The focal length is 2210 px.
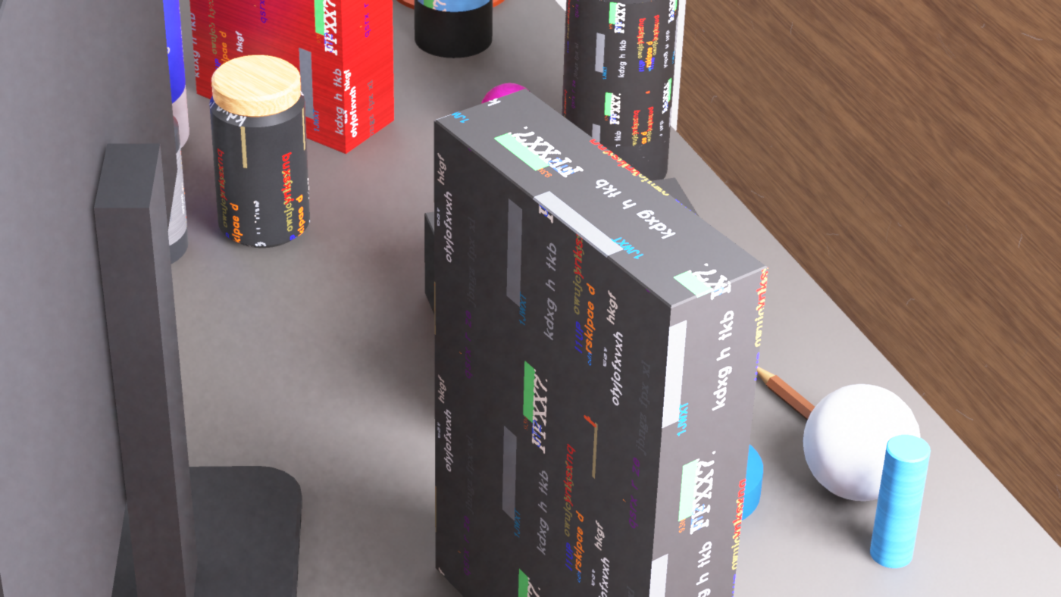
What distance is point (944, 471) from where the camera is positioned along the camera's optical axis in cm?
130.2

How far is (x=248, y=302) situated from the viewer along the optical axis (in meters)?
1.42

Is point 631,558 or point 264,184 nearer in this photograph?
point 631,558

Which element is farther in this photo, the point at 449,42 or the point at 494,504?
the point at 449,42

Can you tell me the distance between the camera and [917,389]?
180.1 centimetres

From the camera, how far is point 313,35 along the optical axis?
1.53 m

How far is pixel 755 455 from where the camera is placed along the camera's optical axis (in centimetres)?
128.1

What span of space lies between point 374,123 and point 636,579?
62.3 centimetres

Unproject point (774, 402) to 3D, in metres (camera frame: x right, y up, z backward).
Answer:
(0.149, -0.064, -1.351)

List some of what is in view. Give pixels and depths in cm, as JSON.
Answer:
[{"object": "box", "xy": [583, 368], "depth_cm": 101.5}, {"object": "cylinder", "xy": [899, 500], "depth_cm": 120.4}]

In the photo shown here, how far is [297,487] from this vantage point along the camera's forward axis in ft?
4.14

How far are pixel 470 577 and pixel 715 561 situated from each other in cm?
18.5

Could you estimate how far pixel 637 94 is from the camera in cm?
148.7

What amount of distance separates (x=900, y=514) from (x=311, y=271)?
1.454ft

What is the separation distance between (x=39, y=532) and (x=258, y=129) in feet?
1.90

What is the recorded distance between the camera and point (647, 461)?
3.264 feet

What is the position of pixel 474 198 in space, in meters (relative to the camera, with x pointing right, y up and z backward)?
(-0.026, 0.047, -1.046)

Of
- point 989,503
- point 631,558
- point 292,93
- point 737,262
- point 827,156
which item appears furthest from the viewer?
point 827,156
